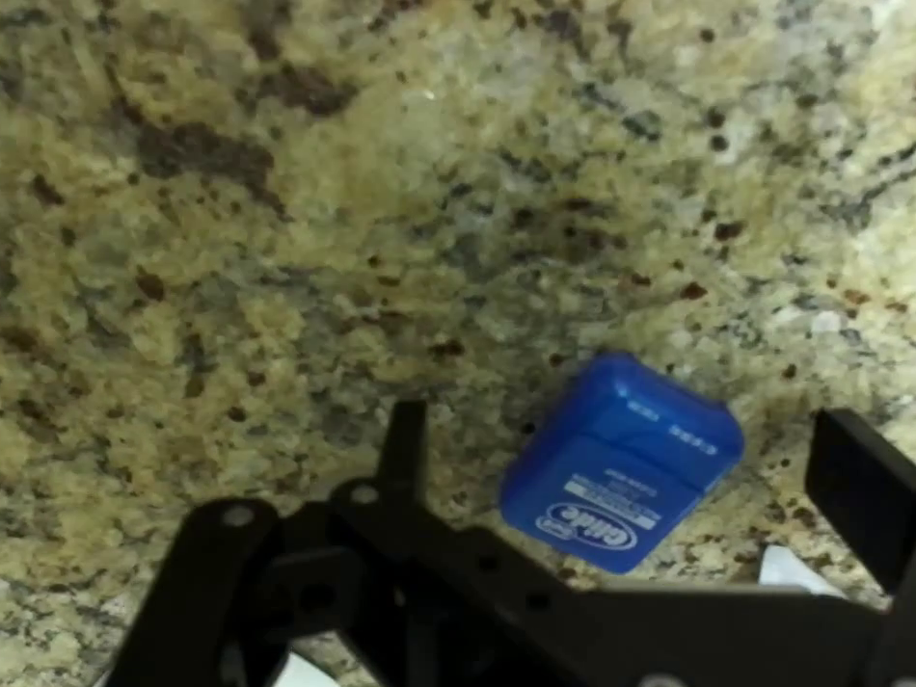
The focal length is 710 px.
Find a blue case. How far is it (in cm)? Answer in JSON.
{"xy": [619, 470], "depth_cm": 16.0}
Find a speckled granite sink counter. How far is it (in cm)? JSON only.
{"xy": [216, 287], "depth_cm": 15.9}
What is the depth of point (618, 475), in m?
0.160
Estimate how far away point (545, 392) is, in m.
0.171
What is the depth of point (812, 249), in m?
0.152
